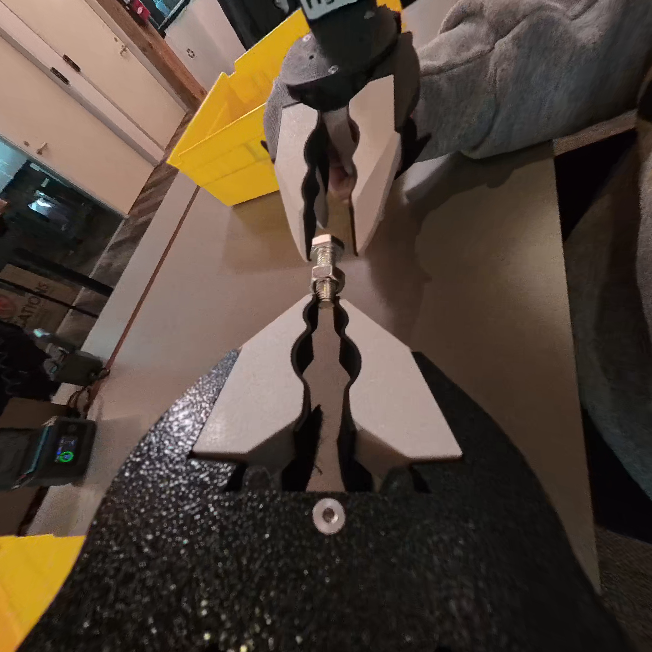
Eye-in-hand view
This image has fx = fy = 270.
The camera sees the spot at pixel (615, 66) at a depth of 7 inches.
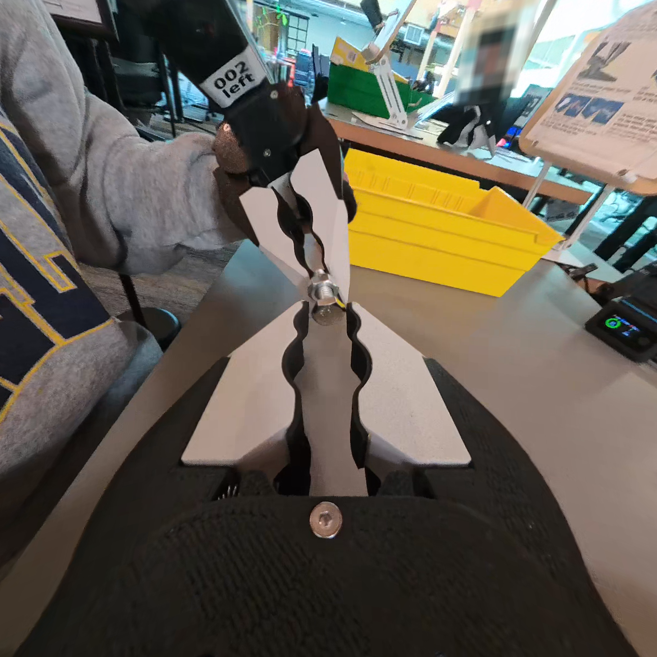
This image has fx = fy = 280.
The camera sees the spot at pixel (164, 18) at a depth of 5 inches.
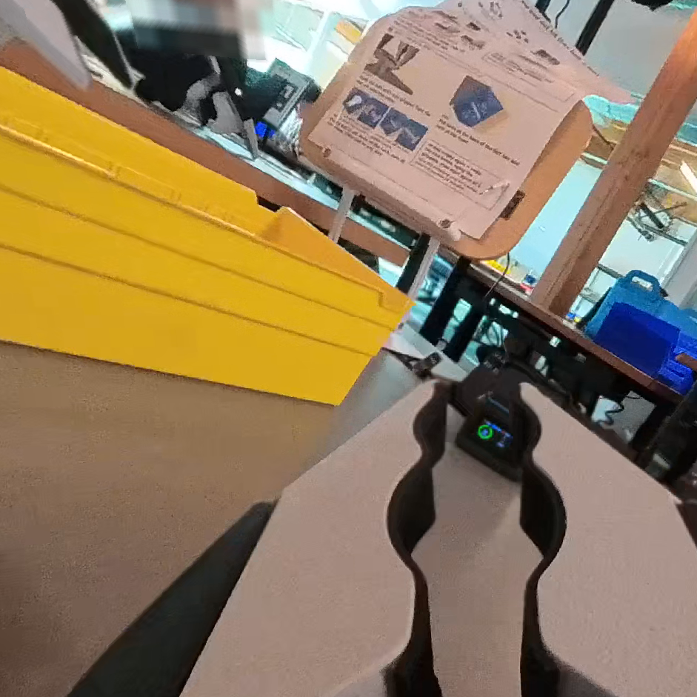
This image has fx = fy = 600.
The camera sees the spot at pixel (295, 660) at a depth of 3 inches.
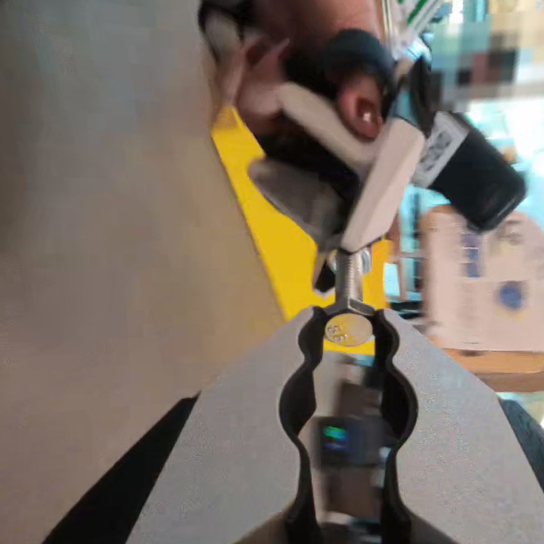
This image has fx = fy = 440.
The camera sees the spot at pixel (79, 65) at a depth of 10 inches.
